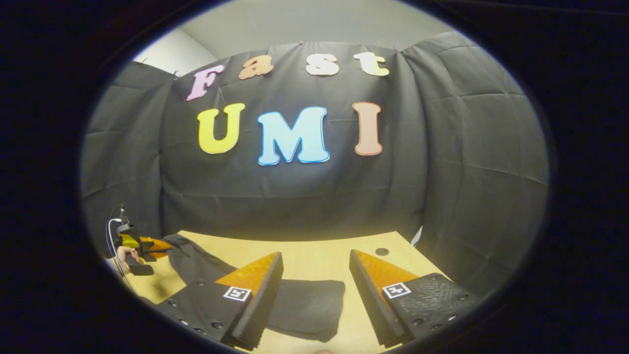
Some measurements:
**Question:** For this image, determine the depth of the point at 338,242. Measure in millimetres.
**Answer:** 653 millimetres.

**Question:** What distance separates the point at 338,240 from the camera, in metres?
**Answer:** 0.677 metres.

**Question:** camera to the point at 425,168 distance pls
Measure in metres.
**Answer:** 0.739 metres.

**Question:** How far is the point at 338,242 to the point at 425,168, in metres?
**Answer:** 0.664 metres.

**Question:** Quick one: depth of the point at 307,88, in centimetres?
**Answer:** 68.4 centimetres.

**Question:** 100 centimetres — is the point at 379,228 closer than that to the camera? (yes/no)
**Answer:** Yes.

